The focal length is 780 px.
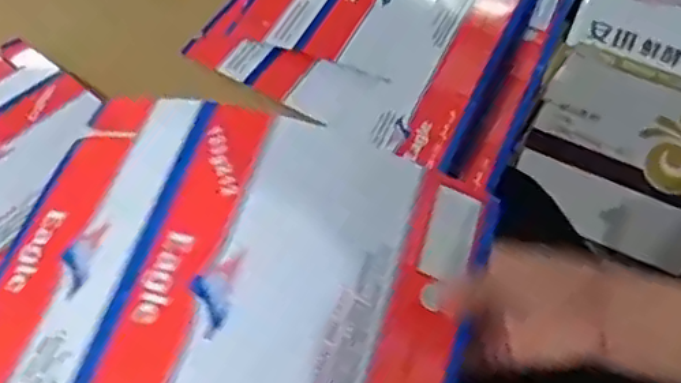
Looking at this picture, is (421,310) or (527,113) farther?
(527,113)

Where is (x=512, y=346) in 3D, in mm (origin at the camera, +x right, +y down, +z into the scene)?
(104, 93, 485)

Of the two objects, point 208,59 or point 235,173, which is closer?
point 235,173

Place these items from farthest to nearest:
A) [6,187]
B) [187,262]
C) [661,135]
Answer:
[661,135] → [6,187] → [187,262]

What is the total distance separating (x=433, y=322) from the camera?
46.6 centimetres

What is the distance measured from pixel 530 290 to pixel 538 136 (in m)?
1.048

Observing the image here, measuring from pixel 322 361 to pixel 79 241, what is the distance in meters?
0.163

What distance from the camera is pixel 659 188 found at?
142.3 centimetres

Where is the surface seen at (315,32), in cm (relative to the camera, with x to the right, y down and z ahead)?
(-2.7, -17.5, 83.8)

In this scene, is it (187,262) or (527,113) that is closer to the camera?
(187,262)

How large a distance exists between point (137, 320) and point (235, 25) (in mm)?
445

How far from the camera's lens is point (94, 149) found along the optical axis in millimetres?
514

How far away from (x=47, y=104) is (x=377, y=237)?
454mm

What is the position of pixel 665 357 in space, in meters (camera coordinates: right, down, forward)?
(0.183, 0.092, 0.452)

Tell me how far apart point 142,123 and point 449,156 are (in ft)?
1.135

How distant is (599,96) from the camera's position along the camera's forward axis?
1.456 meters

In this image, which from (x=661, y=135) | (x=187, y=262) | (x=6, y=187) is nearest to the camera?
(x=187, y=262)

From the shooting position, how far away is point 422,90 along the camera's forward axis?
76.5cm

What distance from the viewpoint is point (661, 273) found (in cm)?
143.3

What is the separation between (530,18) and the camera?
831mm

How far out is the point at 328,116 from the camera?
75.2cm

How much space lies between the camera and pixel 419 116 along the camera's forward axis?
0.746 metres

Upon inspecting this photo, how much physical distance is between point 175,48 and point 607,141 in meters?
0.940
